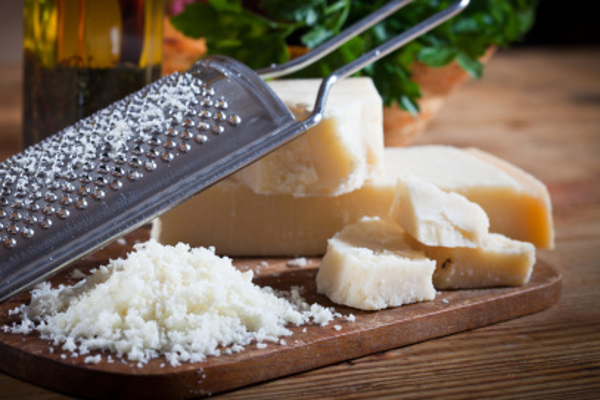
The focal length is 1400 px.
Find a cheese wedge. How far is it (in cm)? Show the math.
Location: (329, 214)
Edges: (155, 226), (544, 188)
Size in pixels = sqrt((544 - 155)^2 + (226 - 188)^2) = 391 px
Real size ≈ 14.9 cm
Distance = focal length * real size / size in pixels = 1400 * 14.9 / 391 = 53.4 cm
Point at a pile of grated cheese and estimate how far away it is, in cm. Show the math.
Location: (164, 307)
Edges: (16, 310), (335, 313)
Size in pixels = sqrt((335 - 16)^2 + (313 - 310)^2) = 319 px
Real size ≈ 10.3 cm
Distance = focal length * real size / size in pixels = 1400 * 10.3 / 319 = 45.2 cm
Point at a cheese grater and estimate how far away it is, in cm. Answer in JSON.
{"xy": [117, 169], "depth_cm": 48.6}
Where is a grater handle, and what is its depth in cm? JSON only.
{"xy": [379, 49], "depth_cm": 52.9}
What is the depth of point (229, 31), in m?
0.604
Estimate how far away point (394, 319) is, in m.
0.468
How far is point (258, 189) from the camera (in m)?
0.519
